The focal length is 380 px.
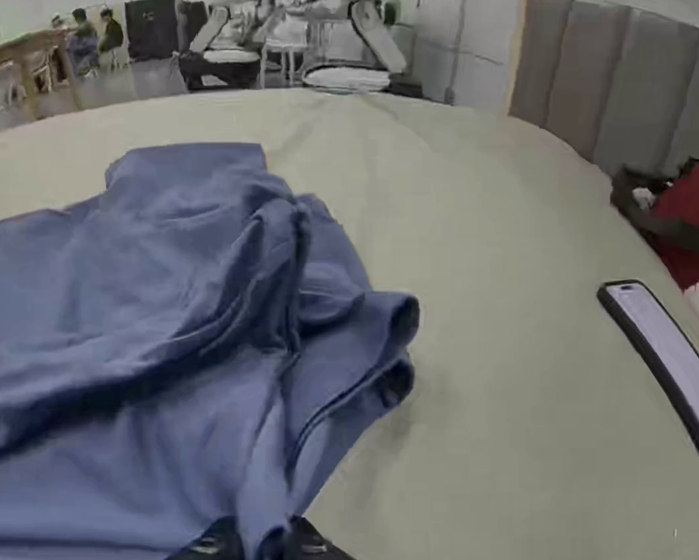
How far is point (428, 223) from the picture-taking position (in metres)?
0.312

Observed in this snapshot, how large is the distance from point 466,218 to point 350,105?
17.20 inches

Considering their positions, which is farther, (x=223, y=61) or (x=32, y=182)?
(x=223, y=61)

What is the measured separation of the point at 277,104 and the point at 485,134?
362mm

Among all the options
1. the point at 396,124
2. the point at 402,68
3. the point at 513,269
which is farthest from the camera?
the point at 402,68

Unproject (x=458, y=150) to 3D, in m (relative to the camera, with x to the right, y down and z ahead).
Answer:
(0.156, -0.184, 0.511)

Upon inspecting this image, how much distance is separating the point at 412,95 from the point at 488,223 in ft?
6.977

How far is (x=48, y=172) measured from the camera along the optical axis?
35.5cm

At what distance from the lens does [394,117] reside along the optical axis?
24.52 inches

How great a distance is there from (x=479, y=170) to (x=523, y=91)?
1.847 feet

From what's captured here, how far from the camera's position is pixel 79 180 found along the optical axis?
0.329m

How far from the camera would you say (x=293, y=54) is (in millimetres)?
2719

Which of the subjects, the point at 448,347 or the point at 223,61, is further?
the point at 223,61

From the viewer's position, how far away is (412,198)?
13.58 inches

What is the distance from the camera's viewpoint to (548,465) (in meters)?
0.153

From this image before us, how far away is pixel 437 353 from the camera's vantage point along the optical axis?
0.197 metres

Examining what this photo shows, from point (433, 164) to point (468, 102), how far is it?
9.111 ft

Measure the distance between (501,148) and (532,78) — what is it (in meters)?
0.396

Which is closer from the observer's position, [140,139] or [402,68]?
[140,139]

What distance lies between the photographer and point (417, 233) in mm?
294

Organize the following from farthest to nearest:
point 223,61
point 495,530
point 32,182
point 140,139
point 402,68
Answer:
point 223,61, point 402,68, point 140,139, point 32,182, point 495,530

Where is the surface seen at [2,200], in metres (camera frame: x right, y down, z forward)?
(-0.376, -0.118, 0.299)

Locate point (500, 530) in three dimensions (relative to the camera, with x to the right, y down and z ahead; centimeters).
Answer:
(6.8, 9.5, 12.5)
